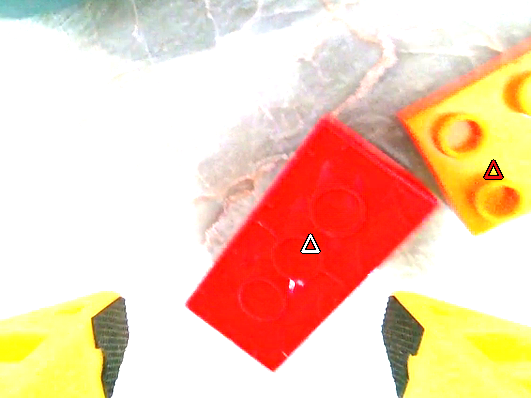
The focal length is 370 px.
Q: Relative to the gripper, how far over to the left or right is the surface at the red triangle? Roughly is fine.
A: right: 5 cm
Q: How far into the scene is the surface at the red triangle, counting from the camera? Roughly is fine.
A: ~8 cm
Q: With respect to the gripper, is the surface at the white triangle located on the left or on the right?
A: right
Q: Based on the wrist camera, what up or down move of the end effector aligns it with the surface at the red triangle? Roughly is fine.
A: up: 4 cm
